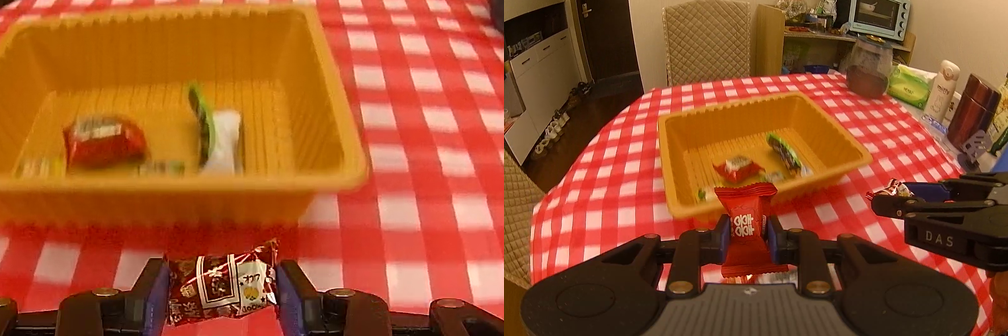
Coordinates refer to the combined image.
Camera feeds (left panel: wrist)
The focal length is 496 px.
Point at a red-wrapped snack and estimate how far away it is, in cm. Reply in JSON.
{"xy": [104, 144], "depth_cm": 34.4}
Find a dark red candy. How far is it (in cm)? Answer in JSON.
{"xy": [223, 284], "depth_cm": 13.9}
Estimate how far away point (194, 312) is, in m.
0.137
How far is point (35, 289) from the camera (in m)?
0.288
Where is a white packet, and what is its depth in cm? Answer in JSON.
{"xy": [227, 139], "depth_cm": 36.2}
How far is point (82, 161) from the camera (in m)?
0.349
